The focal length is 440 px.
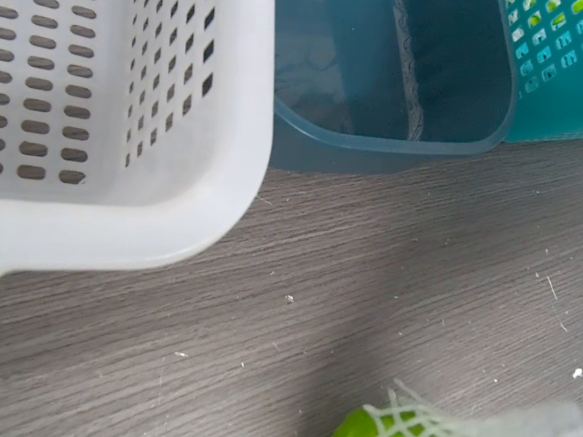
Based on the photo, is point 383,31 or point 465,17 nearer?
point 465,17

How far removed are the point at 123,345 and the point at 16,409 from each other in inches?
1.76

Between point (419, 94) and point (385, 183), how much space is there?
60mm

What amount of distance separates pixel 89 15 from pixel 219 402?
0.605ft

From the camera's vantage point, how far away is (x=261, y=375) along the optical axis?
20.7cm

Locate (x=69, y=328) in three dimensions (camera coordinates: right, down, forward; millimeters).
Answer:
(-93, 43, 175)

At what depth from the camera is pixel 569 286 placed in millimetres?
326

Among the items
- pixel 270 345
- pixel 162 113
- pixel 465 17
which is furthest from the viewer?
pixel 465 17

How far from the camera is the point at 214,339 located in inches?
7.95

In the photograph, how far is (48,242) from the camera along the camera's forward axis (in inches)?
3.49

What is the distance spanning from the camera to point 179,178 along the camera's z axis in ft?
0.358

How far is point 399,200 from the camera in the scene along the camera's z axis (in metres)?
0.273

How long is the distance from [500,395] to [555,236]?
126 mm

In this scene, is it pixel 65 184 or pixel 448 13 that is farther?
pixel 448 13

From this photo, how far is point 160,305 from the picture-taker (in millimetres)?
194

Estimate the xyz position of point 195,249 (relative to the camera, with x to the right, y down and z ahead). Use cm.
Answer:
(-2.3, 0.7, 10.4)

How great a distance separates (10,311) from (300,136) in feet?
0.437

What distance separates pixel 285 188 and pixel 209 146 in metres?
0.128

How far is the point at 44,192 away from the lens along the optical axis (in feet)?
0.589

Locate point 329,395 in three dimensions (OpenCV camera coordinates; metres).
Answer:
(0.019, 0.086, 0.221)

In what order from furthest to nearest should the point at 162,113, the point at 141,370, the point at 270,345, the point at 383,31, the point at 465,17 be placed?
the point at 383,31, the point at 465,17, the point at 270,345, the point at 141,370, the point at 162,113

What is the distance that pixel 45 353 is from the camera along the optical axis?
0.554 feet

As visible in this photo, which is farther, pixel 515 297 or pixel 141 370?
pixel 515 297
